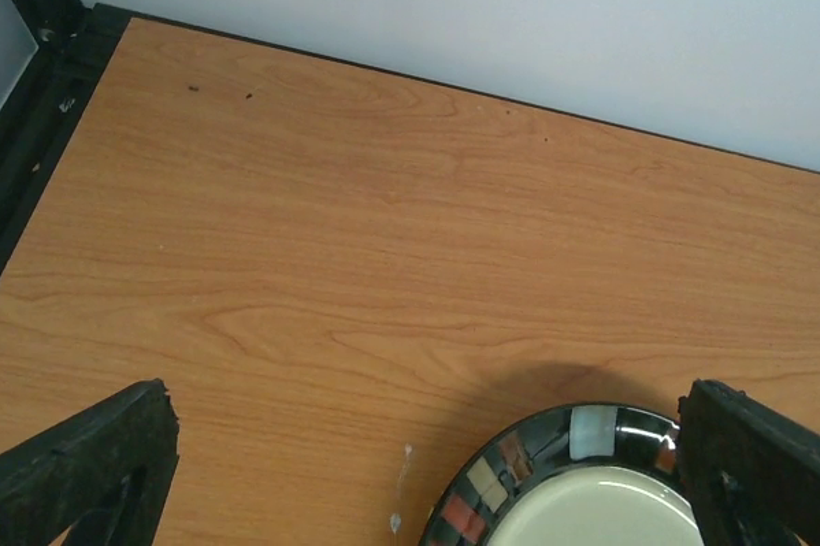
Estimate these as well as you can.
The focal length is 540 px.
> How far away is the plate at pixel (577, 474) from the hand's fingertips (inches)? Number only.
8.8
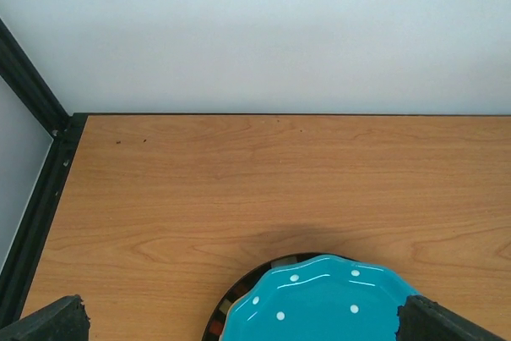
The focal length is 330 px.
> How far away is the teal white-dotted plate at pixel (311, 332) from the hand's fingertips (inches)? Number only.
8.1
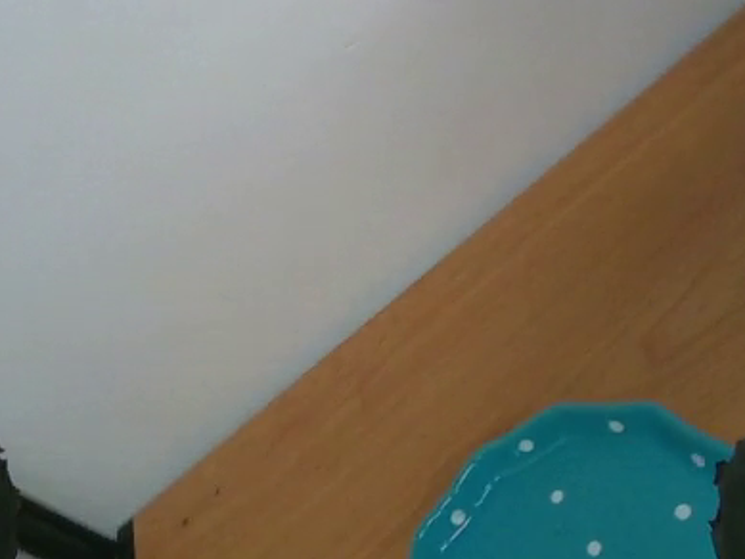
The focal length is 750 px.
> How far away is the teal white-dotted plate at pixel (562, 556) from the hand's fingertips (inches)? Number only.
12.0
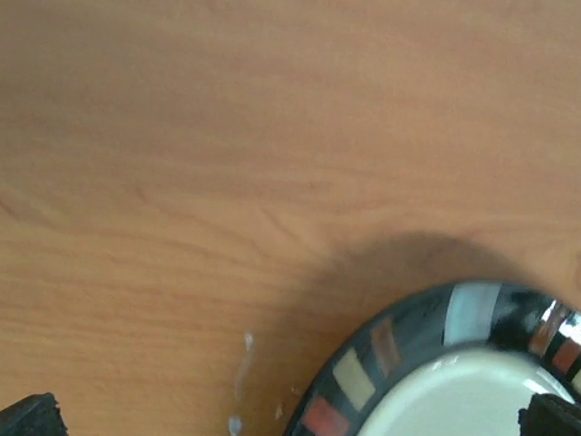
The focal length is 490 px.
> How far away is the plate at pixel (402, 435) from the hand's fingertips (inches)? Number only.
5.1
